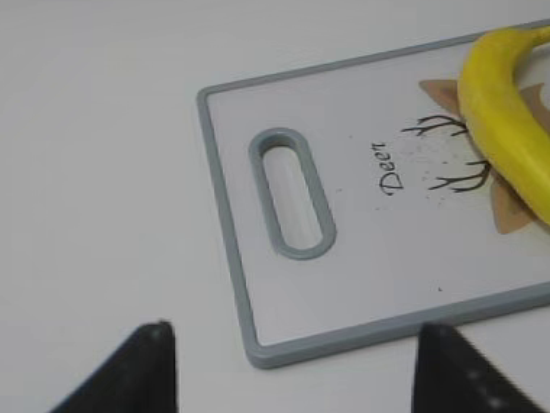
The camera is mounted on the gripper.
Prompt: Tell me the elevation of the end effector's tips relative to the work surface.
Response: I'd estimate 22.8 cm.

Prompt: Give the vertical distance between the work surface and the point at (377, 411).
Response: It's 0.0 cm up.

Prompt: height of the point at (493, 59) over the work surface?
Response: It's 3.6 cm up.

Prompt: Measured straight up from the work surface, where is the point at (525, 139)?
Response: It's 4.0 cm up.

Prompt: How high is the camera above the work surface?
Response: The camera is at 33.9 cm.

